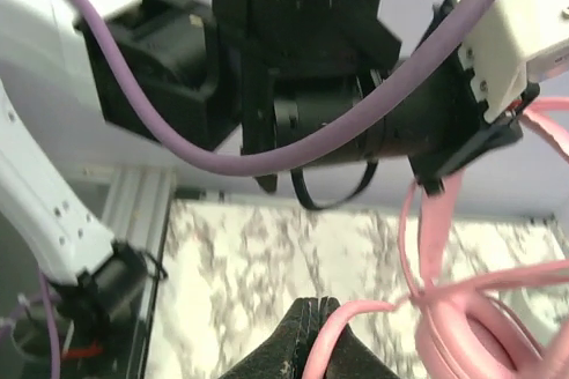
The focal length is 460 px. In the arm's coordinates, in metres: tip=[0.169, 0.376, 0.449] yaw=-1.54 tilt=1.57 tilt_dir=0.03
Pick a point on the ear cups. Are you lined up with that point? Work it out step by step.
Ear cups: pixel (487, 349)
Going straight down, the gripper lands: below the image
Gap right in the image ≈ 0.149 m
Gap up in the image ≈ 0.073 m
Image right, in the arm's axes = (cos(yaw), sin(yaw)) = (cos(-1.54), sin(-1.54)) = (0.031, -1.000)
Image up, in the arm's axes = (-sin(yaw), cos(yaw)) = (1.000, 0.031)
Move = gap right × image right + gap up × image up = 0.149 × (0.031, -1.000) + 0.073 × (1.000, 0.031) = (0.078, -0.147) m
Target = tip + move = (0.169, 0.376) + (0.078, -0.147) = (0.247, 0.229) m
Length of the move = √(0.078² + (-0.147)²) = 0.166 m
Lined up (within 0.02 m)? 0.166 ≥ 0.02, so no
